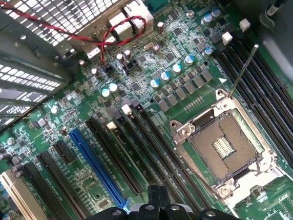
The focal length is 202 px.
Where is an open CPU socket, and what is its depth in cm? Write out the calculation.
Position in the image: (228, 149)
Endpoints: (201, 113), (252, 188)
Apparent size = √((252 - 201)² + (188 - 113)²) = 91 px
Real size ≈ 8.8 cm
Depth = focal length × real size / apparent size = 202 × 8.8 / 91 = 19.5 cm
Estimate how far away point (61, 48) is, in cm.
18.1
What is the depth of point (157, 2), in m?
0.198
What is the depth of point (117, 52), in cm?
20.8
